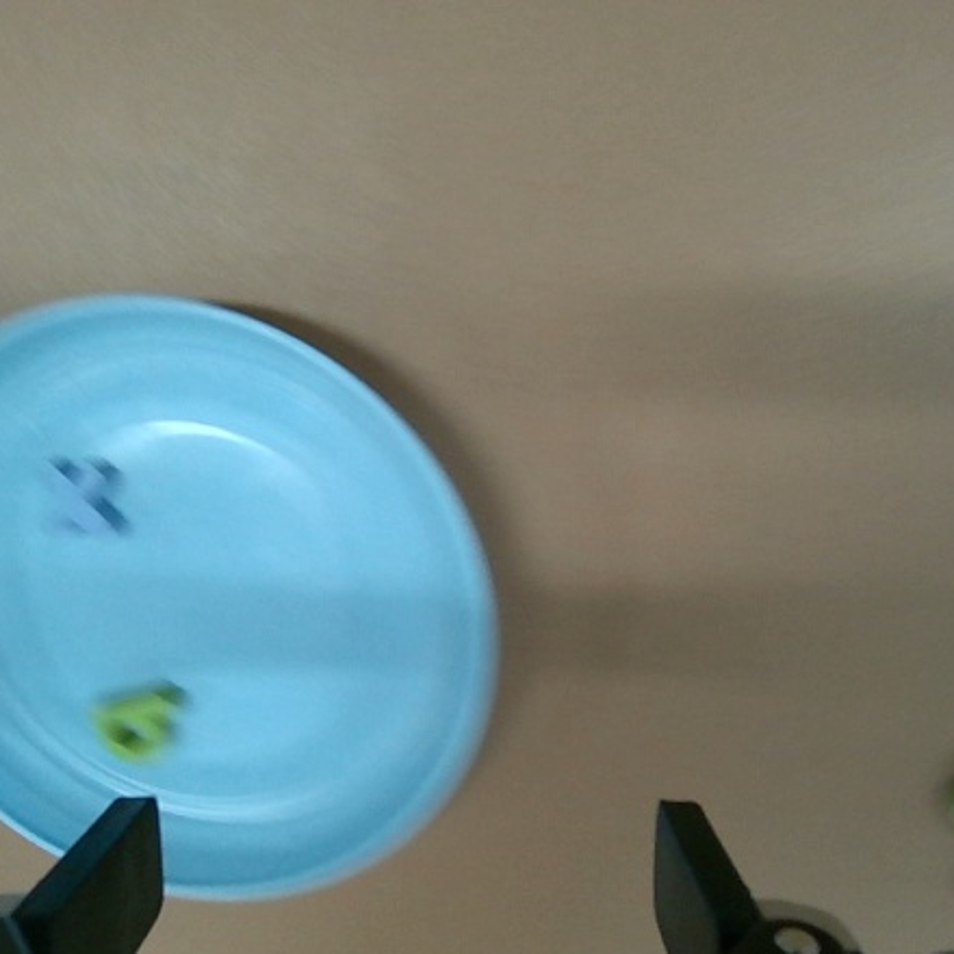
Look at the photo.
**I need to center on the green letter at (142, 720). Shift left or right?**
left

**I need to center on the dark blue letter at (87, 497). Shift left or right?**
left

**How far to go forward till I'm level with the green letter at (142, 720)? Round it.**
approximately 12cm

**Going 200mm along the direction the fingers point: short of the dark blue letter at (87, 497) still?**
no

